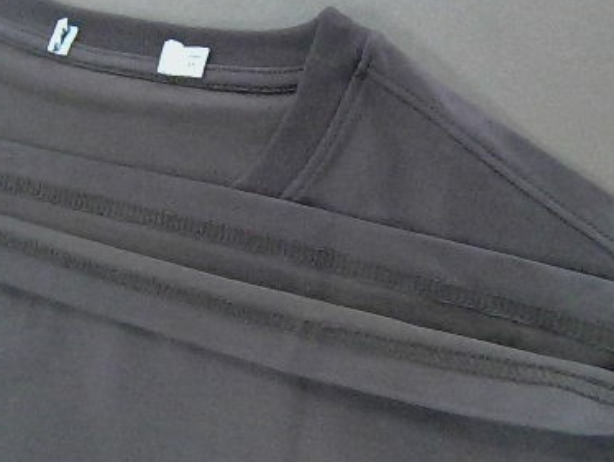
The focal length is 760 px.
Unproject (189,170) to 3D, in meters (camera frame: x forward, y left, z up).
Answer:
(0.295, 0.046, 0.024)

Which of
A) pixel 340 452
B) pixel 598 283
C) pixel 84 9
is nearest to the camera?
pixel 598 283

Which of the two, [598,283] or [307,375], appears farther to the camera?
[307,375]

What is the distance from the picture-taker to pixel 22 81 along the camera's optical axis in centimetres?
31.0

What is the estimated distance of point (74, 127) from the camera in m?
0.305

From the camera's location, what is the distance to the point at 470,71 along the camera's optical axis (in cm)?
27.2

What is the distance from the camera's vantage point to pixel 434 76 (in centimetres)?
27.4

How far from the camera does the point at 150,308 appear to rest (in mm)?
298

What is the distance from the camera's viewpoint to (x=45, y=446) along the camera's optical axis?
1.005 feet

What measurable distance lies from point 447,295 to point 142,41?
0.154 meters

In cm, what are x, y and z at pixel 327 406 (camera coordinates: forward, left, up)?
(28.2, -0.8, -6.5)

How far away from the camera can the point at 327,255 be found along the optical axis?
28.1 centimetres

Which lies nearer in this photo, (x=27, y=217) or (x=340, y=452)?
(x=340, y=452)

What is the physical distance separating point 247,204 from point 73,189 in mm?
74

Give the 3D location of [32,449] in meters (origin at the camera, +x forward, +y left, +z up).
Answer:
(0.308, 0.114, -0.090)

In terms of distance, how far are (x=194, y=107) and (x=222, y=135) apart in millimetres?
16

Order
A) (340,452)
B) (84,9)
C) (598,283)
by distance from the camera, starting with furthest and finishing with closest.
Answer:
1. (84,9)
2. (340,452)
3. (598,283)

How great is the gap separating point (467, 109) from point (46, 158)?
0.548ft

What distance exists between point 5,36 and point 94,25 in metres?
0.041

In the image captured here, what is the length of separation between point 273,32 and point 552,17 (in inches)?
3.92

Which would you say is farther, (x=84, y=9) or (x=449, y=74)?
(x=84, y=9)

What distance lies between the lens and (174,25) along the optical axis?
29.7cm

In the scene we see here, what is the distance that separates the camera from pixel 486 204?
27.1 centimetres
